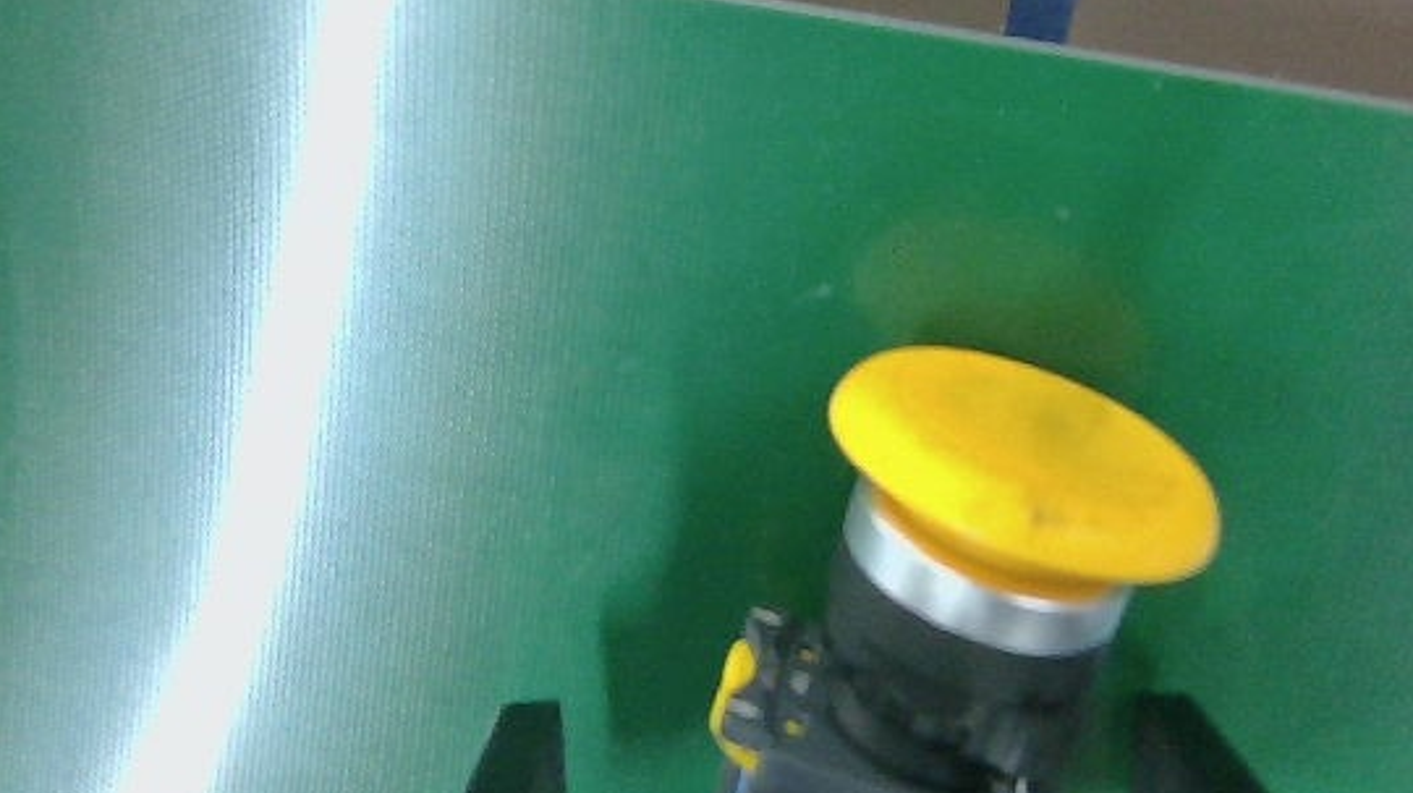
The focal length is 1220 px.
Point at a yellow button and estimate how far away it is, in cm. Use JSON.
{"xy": [1021, 477], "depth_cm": 12.5}
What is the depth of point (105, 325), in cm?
15.2
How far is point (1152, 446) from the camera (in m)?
0.133
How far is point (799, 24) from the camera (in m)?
0.133
